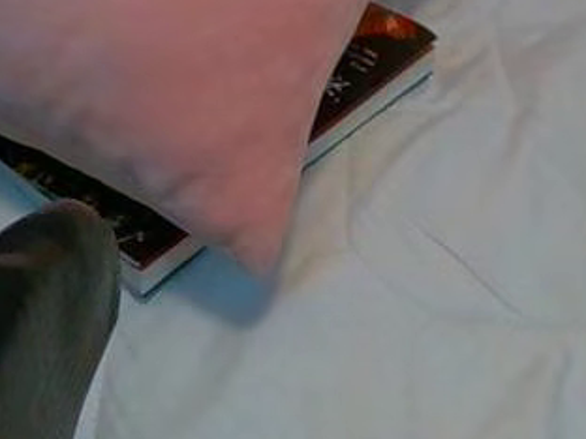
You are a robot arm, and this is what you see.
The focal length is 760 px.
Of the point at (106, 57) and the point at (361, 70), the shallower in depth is the point at (106, 57).
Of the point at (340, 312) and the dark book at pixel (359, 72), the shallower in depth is the point at (340, 312).
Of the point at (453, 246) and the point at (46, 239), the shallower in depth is the point at (46, 239).
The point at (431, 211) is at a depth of thirty-four centimetres.
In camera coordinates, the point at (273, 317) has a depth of thirty centimetres.
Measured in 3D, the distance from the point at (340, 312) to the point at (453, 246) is six centimetres.
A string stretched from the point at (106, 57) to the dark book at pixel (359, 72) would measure sixteen centimetres.
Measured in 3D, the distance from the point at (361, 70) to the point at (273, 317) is fourteen centimetres.
